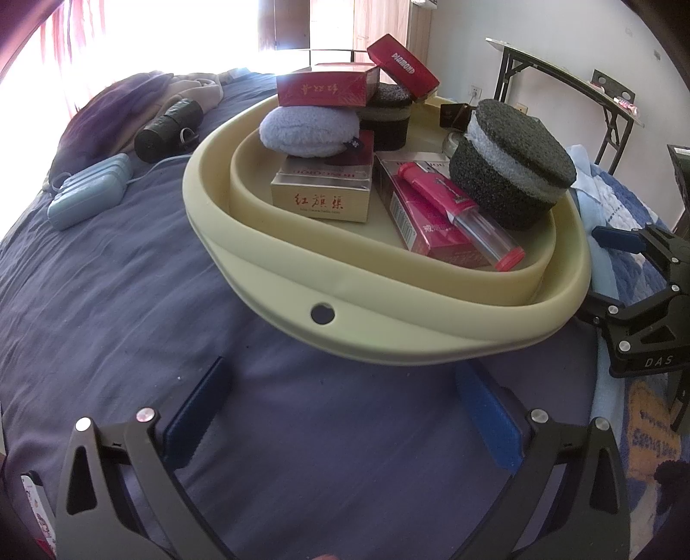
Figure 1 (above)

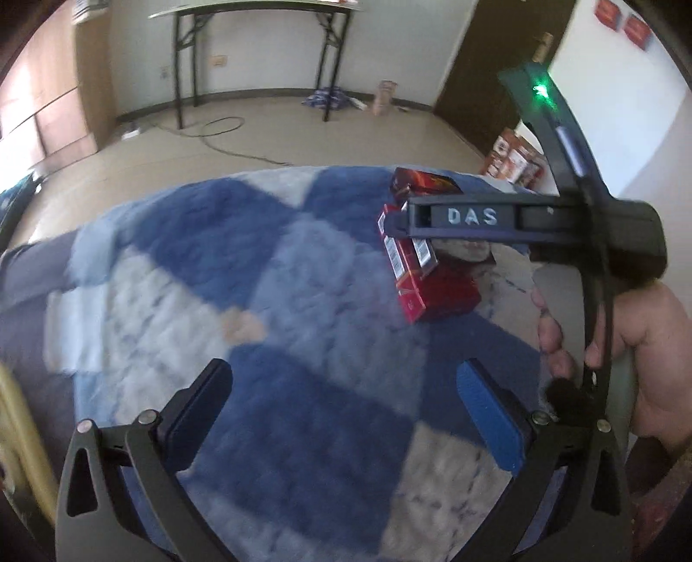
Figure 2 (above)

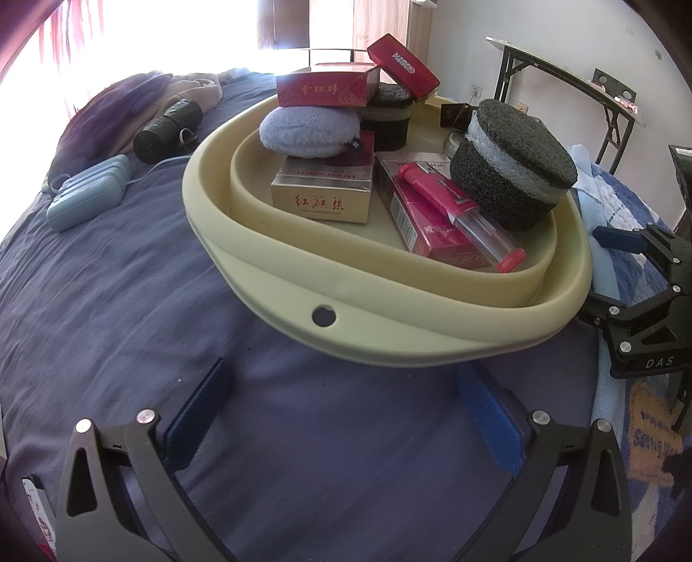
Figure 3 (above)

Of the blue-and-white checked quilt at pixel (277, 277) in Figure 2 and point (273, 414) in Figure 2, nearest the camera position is point (273, 414) in Figure 2.
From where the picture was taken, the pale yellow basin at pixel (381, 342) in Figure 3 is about 64 mm away.
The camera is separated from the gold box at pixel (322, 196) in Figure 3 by 113 mm.
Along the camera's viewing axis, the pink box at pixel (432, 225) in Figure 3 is 103 mm out.
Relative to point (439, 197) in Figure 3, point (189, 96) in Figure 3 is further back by 140 mm.
